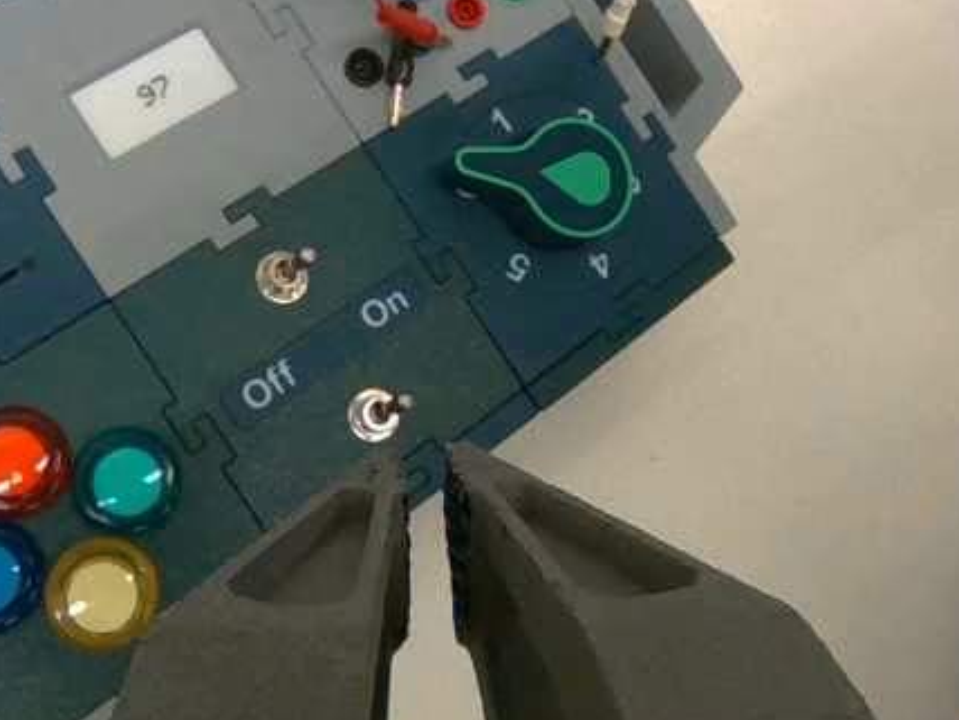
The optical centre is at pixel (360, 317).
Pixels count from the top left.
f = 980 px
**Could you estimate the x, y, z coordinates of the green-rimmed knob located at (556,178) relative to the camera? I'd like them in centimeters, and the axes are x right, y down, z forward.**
(6.6, -4.7, 32.8)

